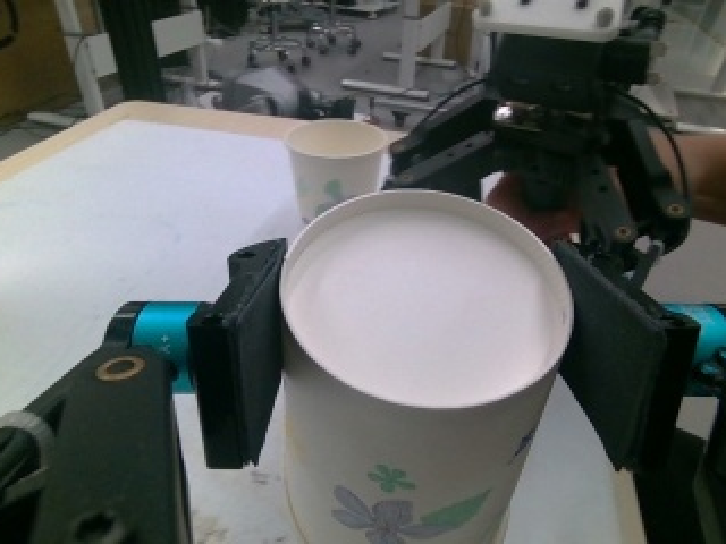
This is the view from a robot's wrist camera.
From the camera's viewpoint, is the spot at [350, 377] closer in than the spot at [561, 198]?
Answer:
Yes
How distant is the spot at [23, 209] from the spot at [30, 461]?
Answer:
0.431 meters
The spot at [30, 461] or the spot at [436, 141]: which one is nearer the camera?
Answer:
The spot at [30, 461]
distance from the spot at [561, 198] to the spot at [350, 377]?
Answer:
0.188 meters
